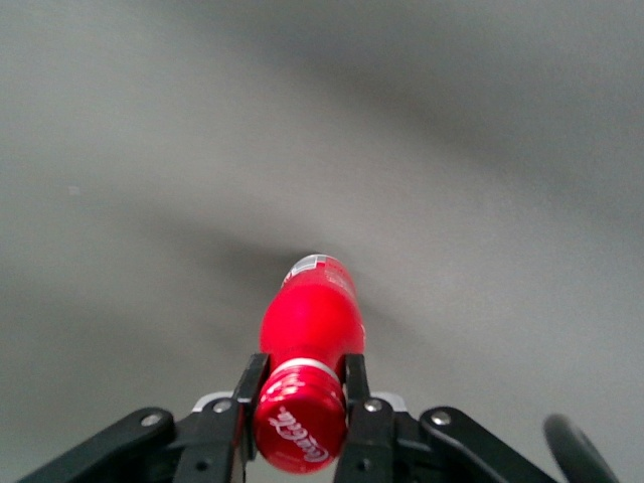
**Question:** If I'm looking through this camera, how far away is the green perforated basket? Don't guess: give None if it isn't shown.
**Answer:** None

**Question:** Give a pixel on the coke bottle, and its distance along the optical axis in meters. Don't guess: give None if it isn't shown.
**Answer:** column 307, row 374, 0.113 meters

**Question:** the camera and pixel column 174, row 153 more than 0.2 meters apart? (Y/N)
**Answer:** Y

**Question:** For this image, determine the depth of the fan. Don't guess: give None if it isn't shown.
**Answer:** None

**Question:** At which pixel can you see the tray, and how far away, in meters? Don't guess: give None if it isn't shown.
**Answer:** None

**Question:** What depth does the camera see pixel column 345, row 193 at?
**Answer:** around 0.298 meters

